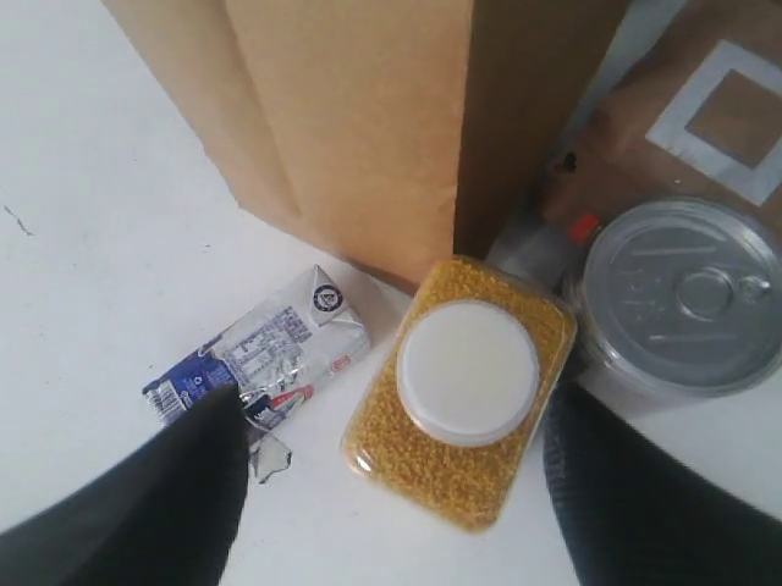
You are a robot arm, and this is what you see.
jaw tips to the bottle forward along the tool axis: 4.4 centimeters
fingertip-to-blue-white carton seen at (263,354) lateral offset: 6.2 centimeters to the left
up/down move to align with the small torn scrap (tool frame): 13.3 centimeters down
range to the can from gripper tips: 14.2 centimeters
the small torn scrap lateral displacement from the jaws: 6.5 centimeters to the left
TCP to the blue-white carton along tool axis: 15.2 centimeters
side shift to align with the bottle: 1.8 centimeters to the right
